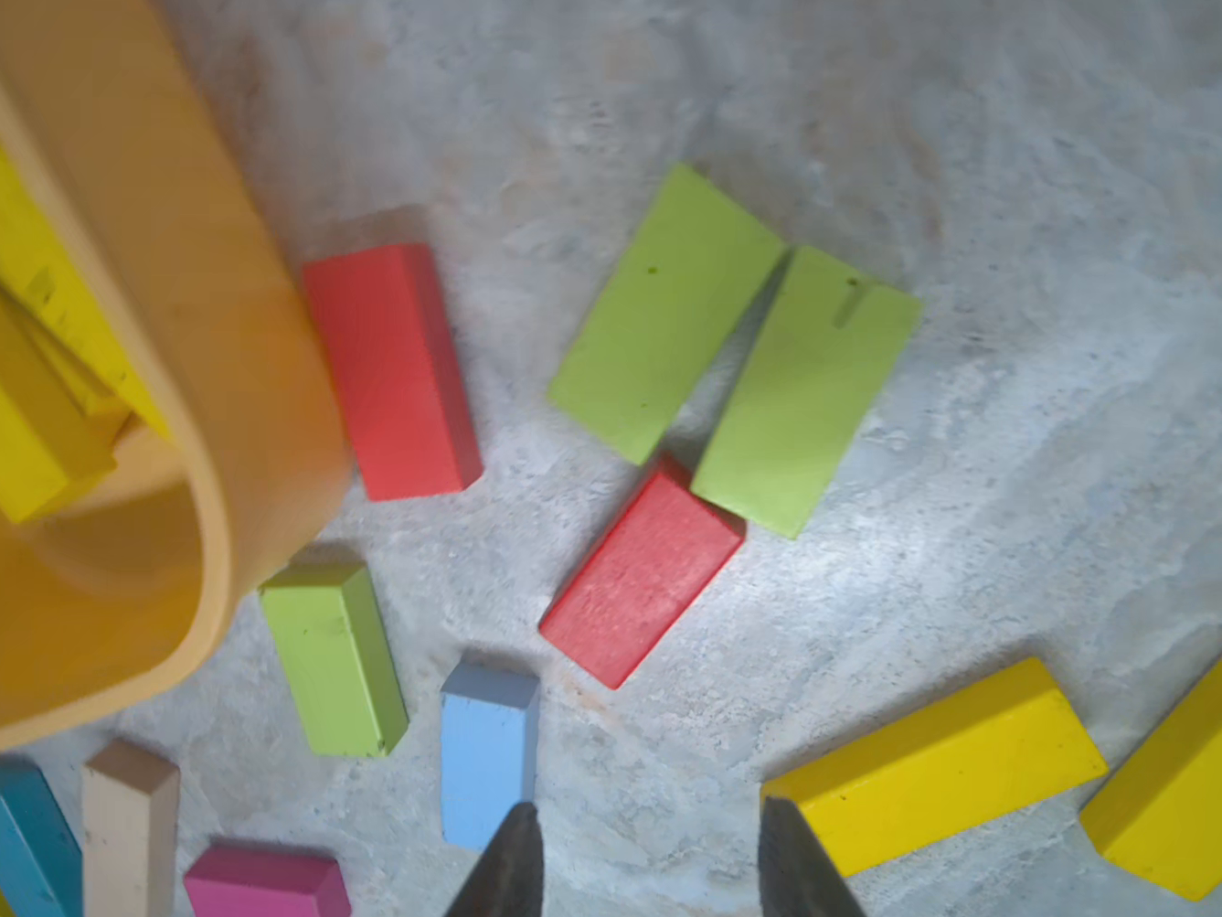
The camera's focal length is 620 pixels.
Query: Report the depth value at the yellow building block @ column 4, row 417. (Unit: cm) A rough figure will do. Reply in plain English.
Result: In this image, the depth of the yellow building block @ column 4, row 417 is roughly 16 cm.
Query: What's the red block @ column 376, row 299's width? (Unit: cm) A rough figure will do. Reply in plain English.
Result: To fit around the red block @ column 376, row 299, the fingers should spread 3 cm.
